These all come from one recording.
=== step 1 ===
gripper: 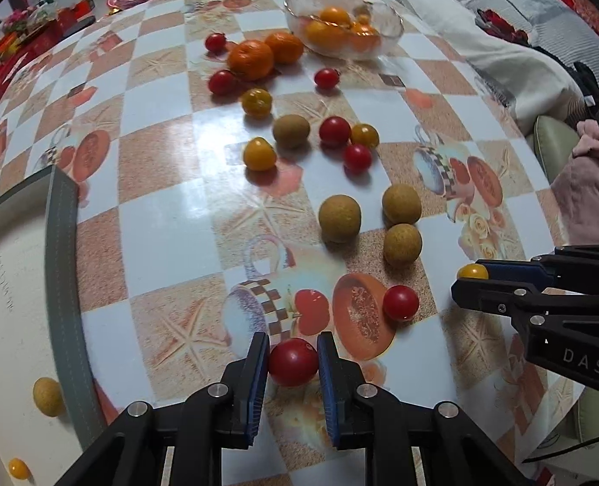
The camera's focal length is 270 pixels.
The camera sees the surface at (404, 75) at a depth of 0.234 meters.
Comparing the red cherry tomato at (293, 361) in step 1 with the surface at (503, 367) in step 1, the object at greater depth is the surface at (503, 367) in step 1.
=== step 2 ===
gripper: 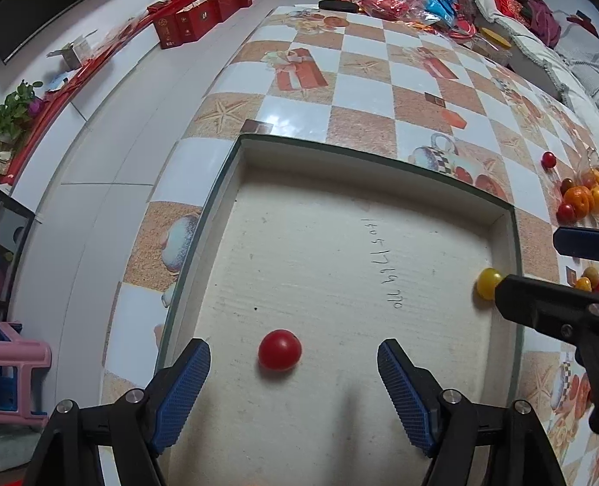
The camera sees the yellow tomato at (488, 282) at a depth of 0.149 meters.
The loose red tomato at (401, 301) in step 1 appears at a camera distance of 0.142 meters.
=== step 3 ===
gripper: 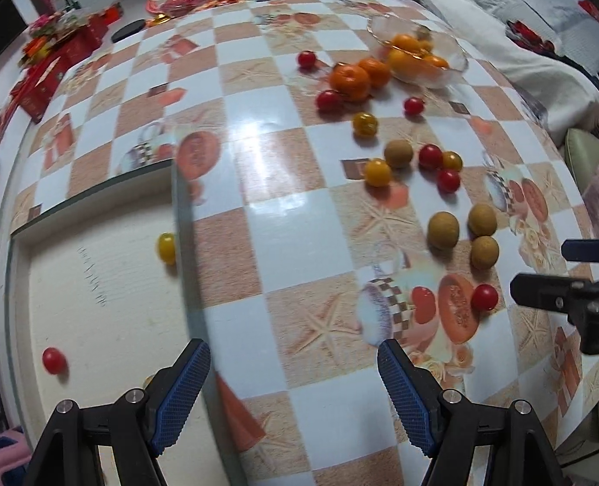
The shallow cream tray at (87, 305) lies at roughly 0.162 meters from the camera.
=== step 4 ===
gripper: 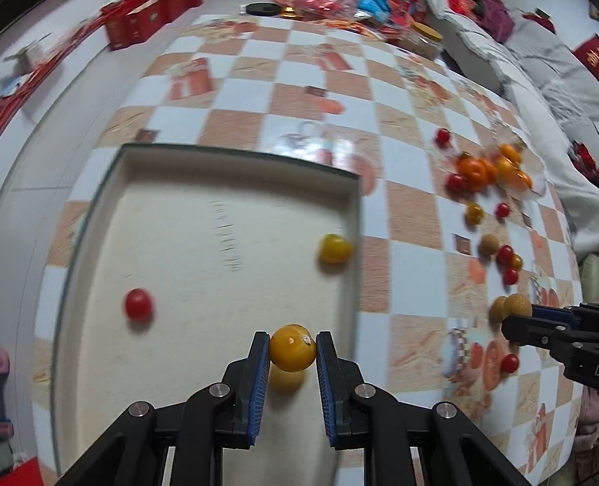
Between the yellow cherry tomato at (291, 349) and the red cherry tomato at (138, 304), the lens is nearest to the yellow cherry tomato.
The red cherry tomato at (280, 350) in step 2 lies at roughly 0.130 meters from the camera.
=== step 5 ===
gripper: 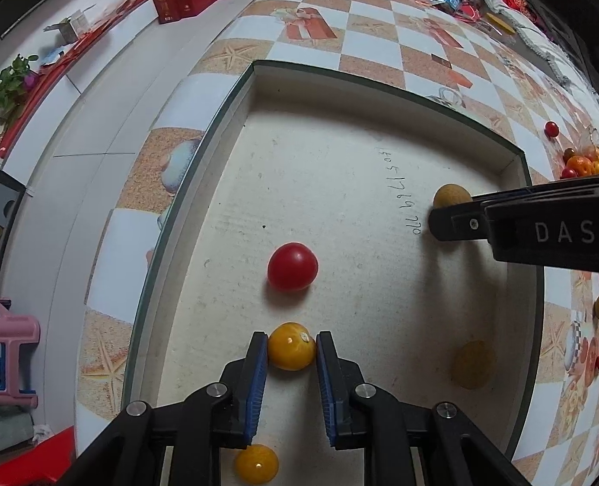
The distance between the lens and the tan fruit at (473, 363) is 0.108 meters.
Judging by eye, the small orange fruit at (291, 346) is 0.109 meters from the camera.
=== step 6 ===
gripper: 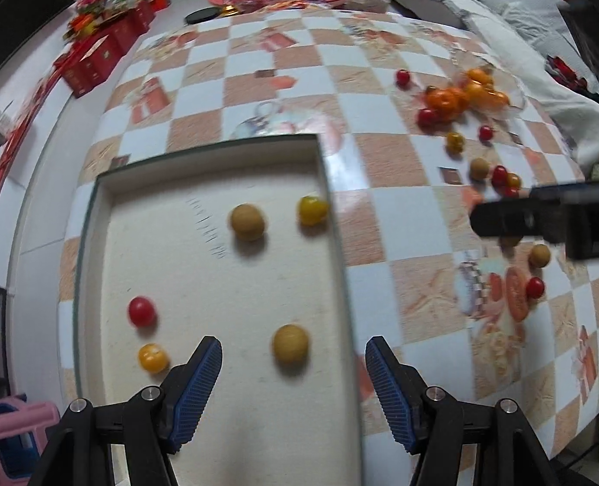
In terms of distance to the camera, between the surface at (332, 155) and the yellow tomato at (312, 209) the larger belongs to the surface at (332, 155).
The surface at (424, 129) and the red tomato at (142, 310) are 0.321 meters apart.
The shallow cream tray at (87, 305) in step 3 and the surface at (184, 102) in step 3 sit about 0.218 meters from each other.
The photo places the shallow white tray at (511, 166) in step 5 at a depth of 0.157 meters.
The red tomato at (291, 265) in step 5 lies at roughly 0.119 meters from the camera.
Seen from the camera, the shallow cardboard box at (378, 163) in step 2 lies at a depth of 0.167 meters.
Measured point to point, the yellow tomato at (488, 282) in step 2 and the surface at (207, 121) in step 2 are 0.262 meters apart.
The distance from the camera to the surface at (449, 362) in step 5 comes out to 0.126 meters.
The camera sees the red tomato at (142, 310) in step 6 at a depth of 0.167 meters.
